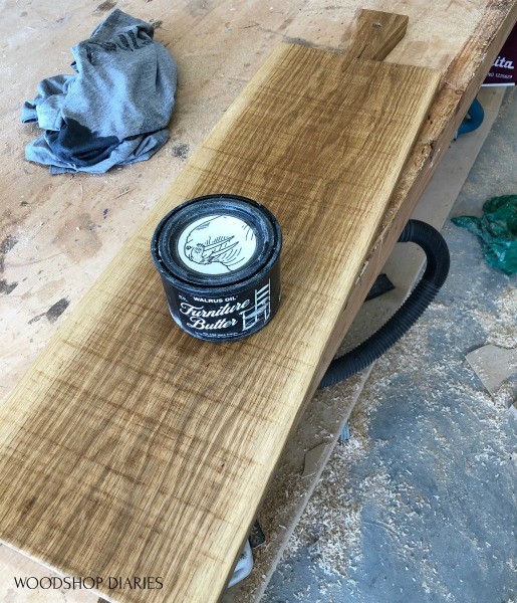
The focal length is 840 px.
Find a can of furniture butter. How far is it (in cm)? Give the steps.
Pixel: (220, 265)
Edge pixels: (209, 195), (231, 340)
Size in the image = sqrt((231 - 209)^2 + (340 - 195)^2) = 147 px
True size ≈ 10.8 cm
Depth = focal length * true size / size in the image = 840 * 10.8 / 147 = 61.7 cm
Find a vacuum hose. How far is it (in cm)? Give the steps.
Pixel: (405, 311)
Edge pixels: (322, 387), (443, 238)
Size in the image = sqrt((443 - 322)^2 + (387 - 238)^2) = 192 px
True size ≈ 21.6 cm
Depth = focal length * true size / size in the image = 840 * 21.6 / 192 = 94.5 cm
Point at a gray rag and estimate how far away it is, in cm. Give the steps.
Pixel: (105, 102)
Edge pixels: (51, 172), (154, 29)
Size in the image = sqrt((154 - 51)^2 + (172 - 29)^2) = 176 px
True size ≈ 17.5 cm
Depth = focal length * true size / size in the image = 840 * 17.5 / 176 = 83.5 cm
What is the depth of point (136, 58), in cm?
86.7
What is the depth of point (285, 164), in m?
0.755
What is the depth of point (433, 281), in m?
0.964
